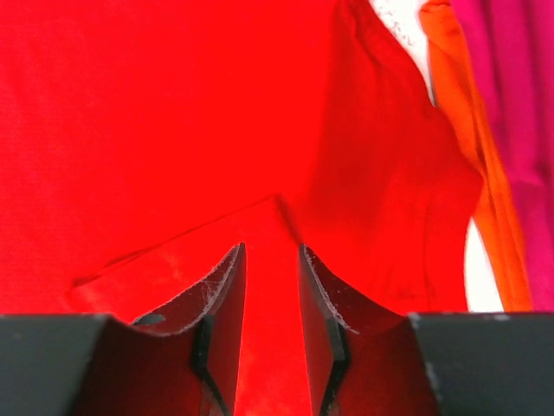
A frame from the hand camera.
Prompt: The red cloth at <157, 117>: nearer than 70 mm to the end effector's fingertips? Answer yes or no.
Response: No.

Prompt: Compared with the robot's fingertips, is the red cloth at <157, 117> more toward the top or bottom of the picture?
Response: Top.

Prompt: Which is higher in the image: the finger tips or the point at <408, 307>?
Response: The finger tips.

